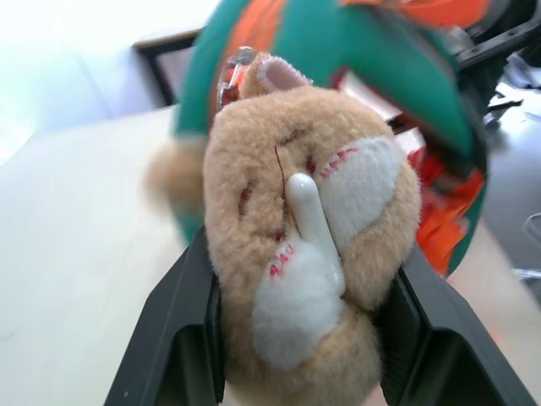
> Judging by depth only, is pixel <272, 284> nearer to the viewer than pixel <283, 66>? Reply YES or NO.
YES
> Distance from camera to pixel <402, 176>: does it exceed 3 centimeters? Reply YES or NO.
YES
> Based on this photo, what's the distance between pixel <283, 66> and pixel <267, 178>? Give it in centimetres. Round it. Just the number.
3
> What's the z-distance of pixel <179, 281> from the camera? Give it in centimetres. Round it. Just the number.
6
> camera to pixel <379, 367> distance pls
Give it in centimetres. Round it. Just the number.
7
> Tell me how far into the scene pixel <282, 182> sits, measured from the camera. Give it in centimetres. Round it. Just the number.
7
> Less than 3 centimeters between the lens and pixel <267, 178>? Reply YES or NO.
NO
